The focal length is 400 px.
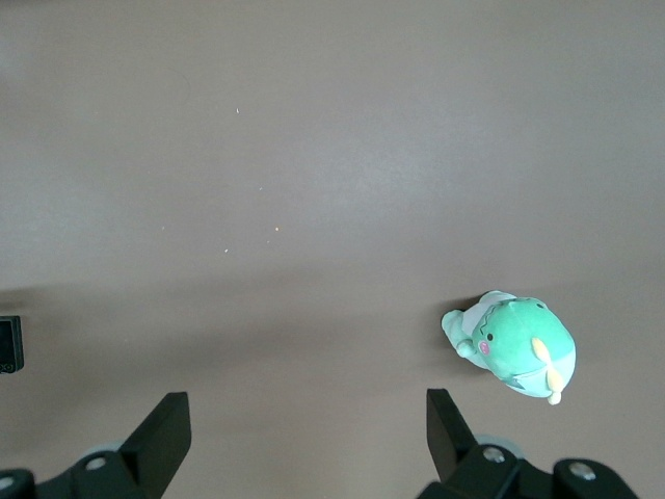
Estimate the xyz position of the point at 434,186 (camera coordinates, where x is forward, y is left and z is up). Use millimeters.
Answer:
(588, -146, 94)

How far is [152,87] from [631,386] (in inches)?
33.24

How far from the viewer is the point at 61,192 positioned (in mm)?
581

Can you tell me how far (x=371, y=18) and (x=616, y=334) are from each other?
23.40 inches

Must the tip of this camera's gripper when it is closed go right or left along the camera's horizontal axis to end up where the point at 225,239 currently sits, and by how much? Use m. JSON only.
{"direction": "left", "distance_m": 0.149}

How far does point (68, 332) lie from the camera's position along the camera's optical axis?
1.966ft

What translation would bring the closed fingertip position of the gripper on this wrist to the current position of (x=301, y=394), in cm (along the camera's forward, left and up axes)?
(44.8, 4.0, -15.9)

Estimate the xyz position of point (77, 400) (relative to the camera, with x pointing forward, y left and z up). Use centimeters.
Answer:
(60.8, 39.3, -22.8)

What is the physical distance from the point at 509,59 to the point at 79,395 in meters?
0.81

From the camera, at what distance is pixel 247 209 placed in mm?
587

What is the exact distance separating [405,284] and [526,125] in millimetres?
290

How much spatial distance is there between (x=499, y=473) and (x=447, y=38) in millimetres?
602

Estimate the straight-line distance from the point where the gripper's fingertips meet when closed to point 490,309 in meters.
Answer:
0.37

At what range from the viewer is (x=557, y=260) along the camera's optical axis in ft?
1.96

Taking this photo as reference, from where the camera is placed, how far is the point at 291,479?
24.55 inches

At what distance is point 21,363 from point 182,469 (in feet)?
0.95

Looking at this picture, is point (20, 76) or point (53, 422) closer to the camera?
point (20, 76)

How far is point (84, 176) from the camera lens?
1.900 feet

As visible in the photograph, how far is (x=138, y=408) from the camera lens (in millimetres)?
610

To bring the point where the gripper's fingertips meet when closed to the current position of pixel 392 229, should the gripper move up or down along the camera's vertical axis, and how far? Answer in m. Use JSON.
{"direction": "up", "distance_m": 0.092}

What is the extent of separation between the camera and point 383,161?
58.4 centimetres

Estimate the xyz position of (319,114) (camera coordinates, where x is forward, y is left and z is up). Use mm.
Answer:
(576, 22, 195)

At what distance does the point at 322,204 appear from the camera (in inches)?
23.18
